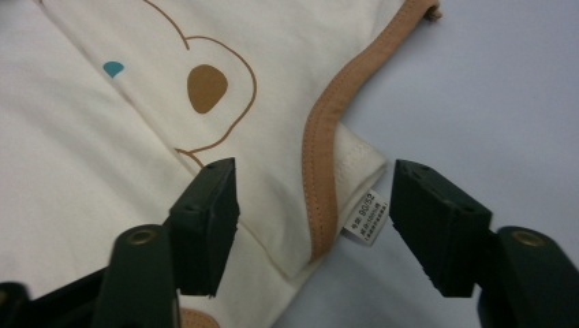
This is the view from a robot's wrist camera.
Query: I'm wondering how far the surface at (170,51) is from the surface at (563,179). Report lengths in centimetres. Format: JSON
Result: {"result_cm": 19.2}
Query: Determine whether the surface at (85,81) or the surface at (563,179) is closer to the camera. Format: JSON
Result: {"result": "surface at (563,179)"}
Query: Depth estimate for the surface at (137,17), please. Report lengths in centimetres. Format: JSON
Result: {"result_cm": 17.0}
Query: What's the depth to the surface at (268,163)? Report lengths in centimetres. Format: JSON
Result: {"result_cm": 13.3}
